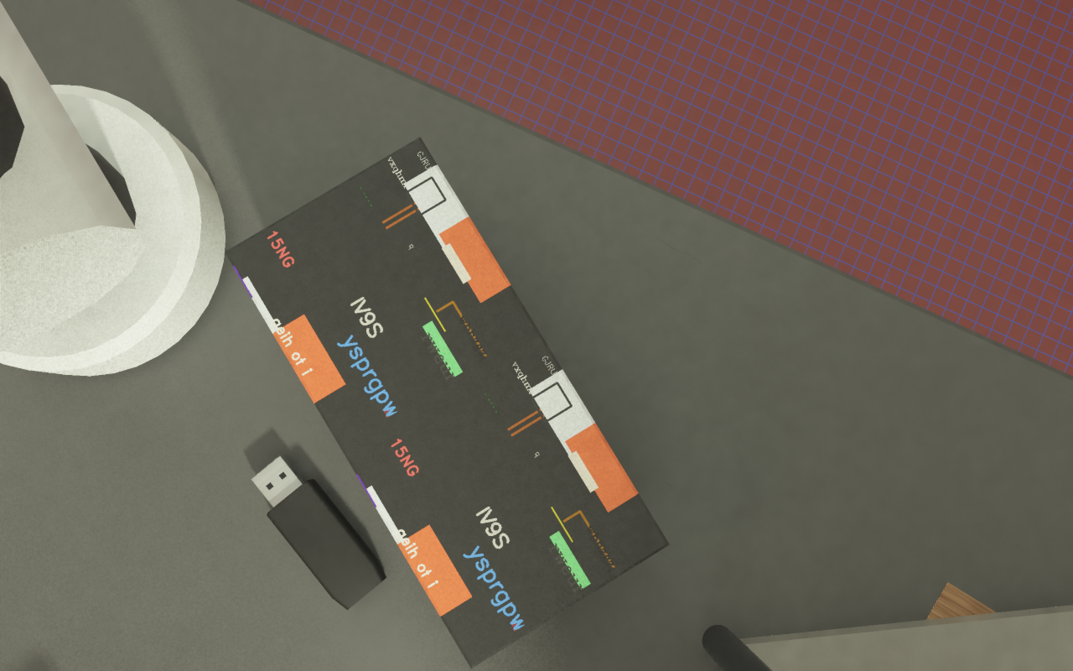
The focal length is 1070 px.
From the lens, the point at <14, 226> is about 9.2 inches away.
The camera sees the point at <360, 474> at a depth of 10.7 inches.
In terms of distance to the camera, between the box @ <447, 402> and the plug @ <319, 533> the larger belongs to the plug.
Out of the point at <730, 181> and the point at <426, 587>, the one further from the camera is the point at <730, 181>.
The actual distance between the point at <14, 226> and the box @ <447, 402> is close to 4.2 inches.
